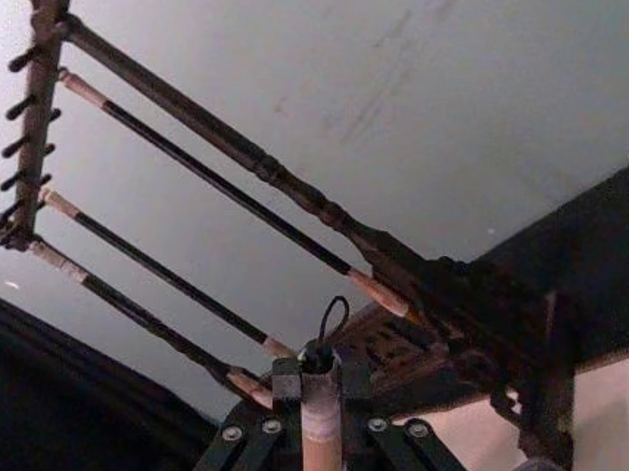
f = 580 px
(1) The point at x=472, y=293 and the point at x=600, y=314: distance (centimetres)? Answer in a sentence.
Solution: They're about 8.3 cm apart.
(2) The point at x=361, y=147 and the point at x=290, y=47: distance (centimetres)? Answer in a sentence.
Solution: They're about 10.4 cm apart.
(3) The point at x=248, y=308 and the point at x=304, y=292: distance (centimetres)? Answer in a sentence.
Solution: They're about 11.3 cm apart.
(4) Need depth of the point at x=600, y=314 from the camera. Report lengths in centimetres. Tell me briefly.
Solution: Close to 34.3 cm.
